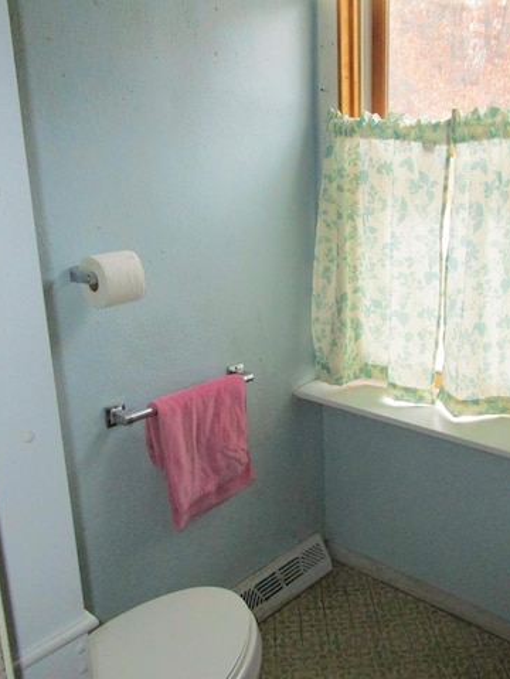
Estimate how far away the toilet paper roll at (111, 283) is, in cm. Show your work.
Opposite edges: (84, 288), (145, 276)
Real span ≈ 13.7 cm
Apparent span = √((145 - 84)² + (288 - 276)²) = 62 px
Focal length ≈ 670 px
Depth = focal length × real span / apparent span = 670 × 13.7 / 62 = 148.0 cm
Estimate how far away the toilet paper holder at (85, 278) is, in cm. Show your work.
Opposite edges: (68, 271), (98, 284)
Real span ≈ 7.3 cm
Apparent span = √((98 - 68)² + (284 - 271)²) = 33 px
Depth = focal length × real span / apparent span = 670 × 7.3 / 33 = 148.2 cm
